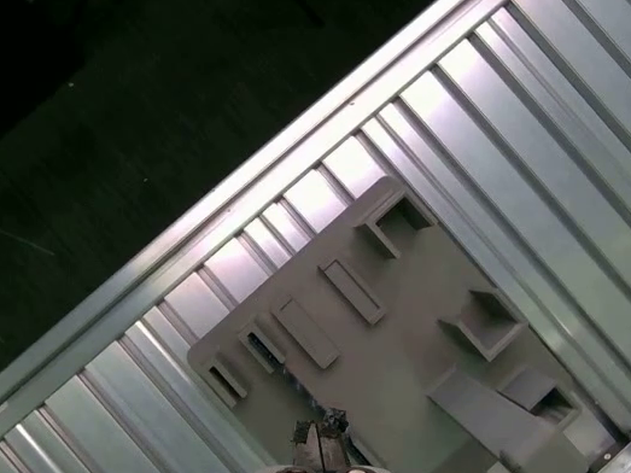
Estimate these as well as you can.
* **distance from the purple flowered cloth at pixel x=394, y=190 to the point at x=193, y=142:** no purple flowered cloth visible
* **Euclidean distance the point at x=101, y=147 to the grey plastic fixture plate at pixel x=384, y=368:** 103.1 centimetres
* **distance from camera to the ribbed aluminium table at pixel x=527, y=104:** 38.5 centimetres
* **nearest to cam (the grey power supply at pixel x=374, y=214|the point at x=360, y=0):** no grey power supply in this image
